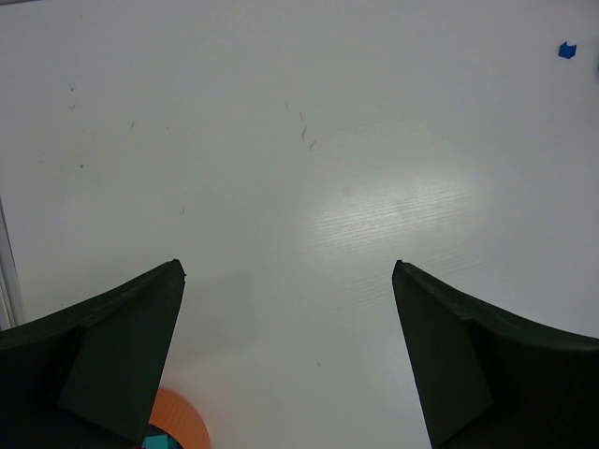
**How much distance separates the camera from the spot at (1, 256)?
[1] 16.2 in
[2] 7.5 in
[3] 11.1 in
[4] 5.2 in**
1

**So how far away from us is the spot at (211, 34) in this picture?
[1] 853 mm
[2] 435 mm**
2

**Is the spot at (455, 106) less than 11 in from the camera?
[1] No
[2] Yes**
1

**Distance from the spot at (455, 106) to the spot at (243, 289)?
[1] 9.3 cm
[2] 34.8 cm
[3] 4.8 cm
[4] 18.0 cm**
2

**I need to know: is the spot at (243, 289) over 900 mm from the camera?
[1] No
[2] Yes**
1

